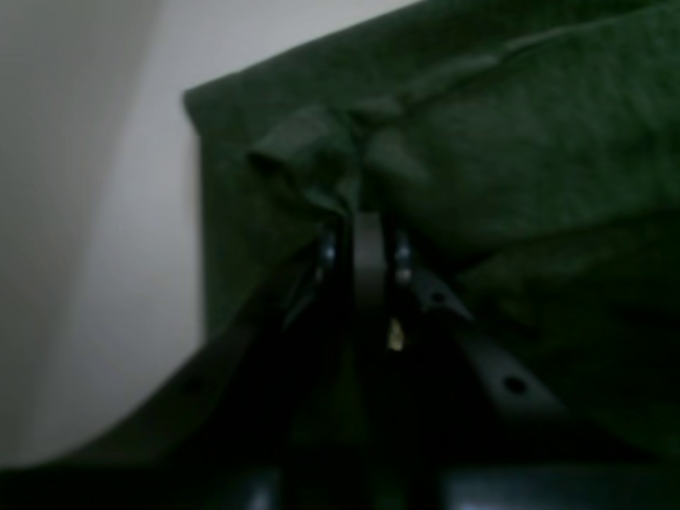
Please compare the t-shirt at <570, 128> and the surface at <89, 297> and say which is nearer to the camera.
The t-shirt at <570, 128>.

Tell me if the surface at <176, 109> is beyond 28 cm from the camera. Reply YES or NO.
NO.

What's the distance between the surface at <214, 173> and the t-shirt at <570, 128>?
0.116 m.

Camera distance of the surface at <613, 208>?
0.105 m.

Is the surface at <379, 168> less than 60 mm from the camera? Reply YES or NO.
NO.

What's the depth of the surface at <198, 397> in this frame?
0.060 m.

